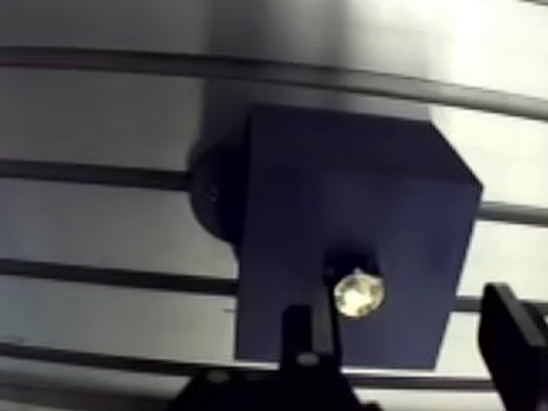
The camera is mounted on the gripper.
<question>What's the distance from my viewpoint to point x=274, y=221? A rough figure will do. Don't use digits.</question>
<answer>twenty centimetres</answer>
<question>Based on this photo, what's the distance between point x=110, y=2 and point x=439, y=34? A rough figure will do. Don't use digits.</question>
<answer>thirteen centimetres</answer>
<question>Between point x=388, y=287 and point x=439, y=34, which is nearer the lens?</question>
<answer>point x=388, y=287</answer>
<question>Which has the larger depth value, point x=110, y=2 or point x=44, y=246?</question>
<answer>point x=44, y=246</answer>
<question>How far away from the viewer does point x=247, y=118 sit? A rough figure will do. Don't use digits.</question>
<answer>twenty-six centimetres</answer>
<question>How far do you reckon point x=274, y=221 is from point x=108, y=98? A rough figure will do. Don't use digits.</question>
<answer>ten centimetres</answer>
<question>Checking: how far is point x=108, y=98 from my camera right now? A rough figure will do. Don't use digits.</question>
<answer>twenty-five centimetres</answer>
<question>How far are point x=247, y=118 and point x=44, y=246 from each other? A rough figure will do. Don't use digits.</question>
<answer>eleven centimetres</answer>
